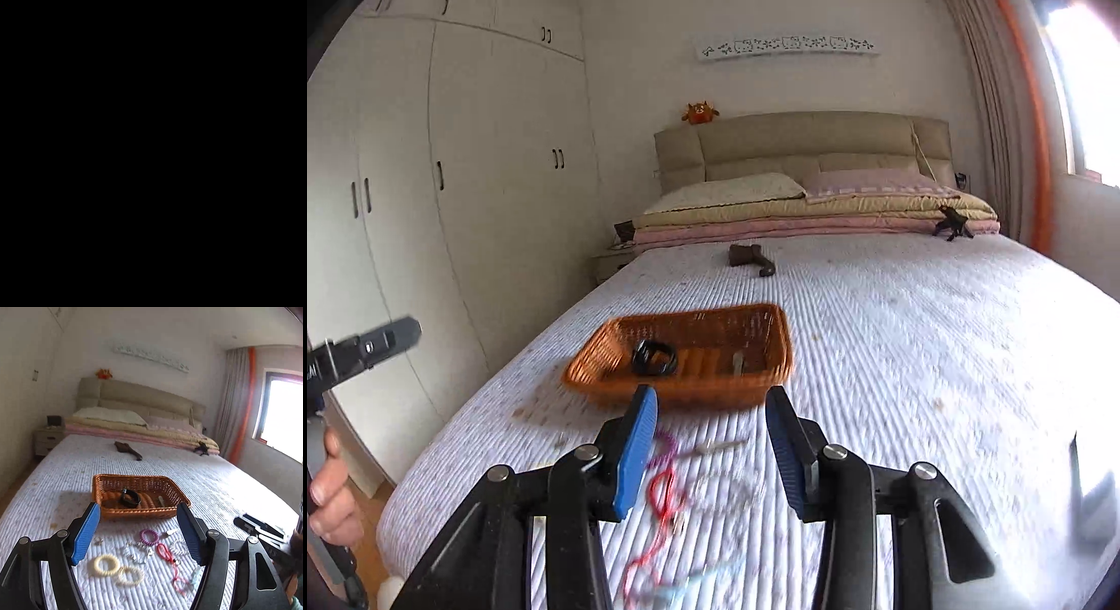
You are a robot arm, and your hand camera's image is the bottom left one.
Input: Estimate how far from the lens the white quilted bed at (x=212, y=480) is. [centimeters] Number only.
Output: 85.3
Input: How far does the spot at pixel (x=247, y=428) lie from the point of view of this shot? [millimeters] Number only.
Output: 1848
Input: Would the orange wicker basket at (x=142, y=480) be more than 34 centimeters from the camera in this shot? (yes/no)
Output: Yes
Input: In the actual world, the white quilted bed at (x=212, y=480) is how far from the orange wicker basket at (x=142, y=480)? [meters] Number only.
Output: 0.543
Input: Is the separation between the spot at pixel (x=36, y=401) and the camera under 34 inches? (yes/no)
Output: No
